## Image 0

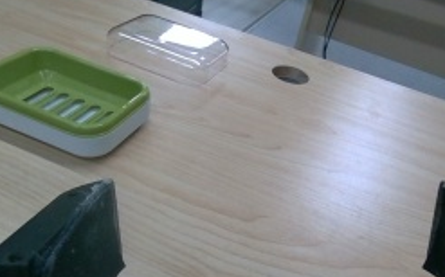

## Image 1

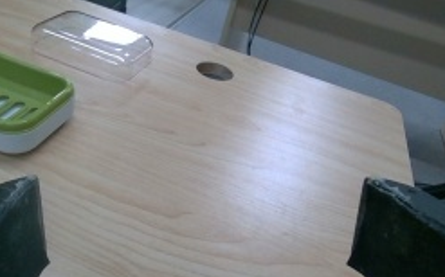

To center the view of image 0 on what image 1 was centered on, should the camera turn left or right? right
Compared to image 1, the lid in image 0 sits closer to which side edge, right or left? right
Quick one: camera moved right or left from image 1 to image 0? left
